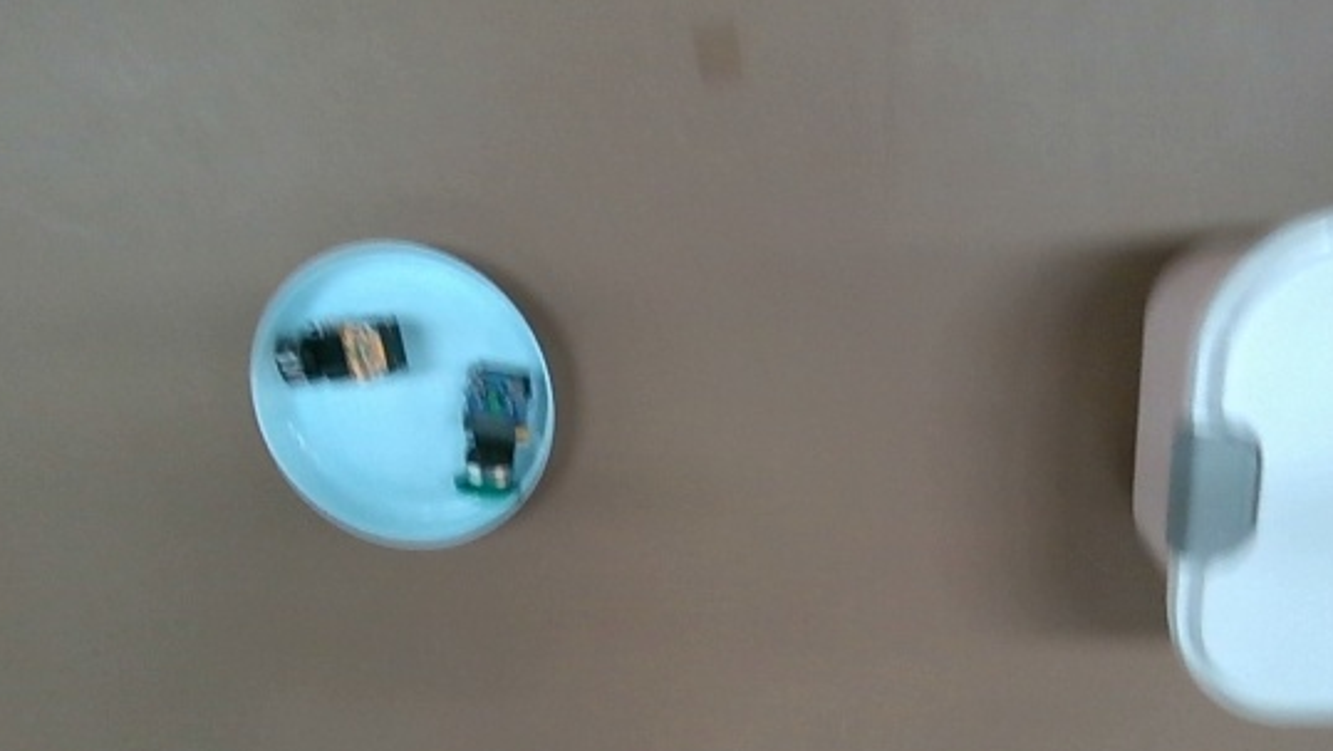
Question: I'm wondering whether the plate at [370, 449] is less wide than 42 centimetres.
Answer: Yes.

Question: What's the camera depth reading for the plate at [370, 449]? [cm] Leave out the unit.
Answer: 60.5

